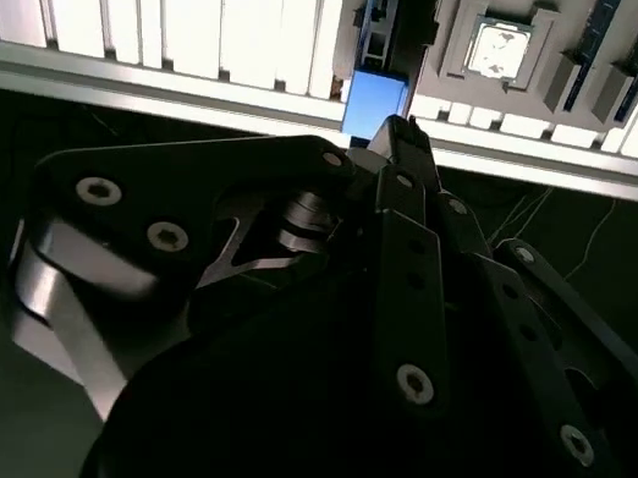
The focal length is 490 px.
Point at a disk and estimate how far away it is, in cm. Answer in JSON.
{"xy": [374, 102], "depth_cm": 17.9}
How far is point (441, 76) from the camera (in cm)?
31.8
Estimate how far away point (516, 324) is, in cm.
8.5
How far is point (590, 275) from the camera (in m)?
1.548
